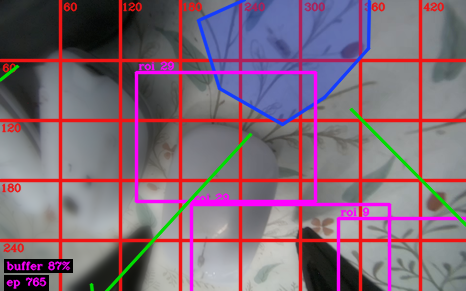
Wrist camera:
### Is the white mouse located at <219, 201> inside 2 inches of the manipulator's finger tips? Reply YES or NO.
YES

